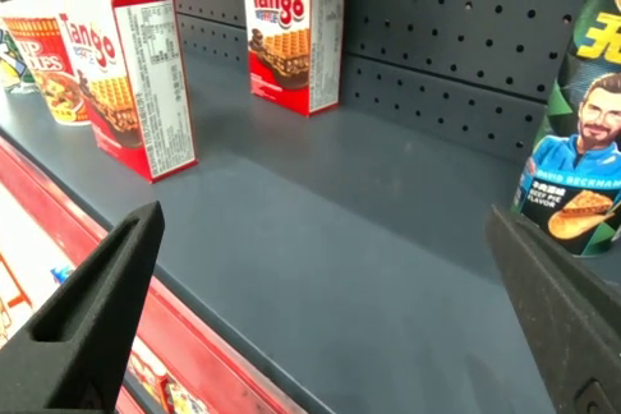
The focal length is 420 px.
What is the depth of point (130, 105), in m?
0.249
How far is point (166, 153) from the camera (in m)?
0.277
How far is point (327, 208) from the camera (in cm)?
25.7
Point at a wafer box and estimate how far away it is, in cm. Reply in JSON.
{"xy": [294, 26], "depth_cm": 32.8}
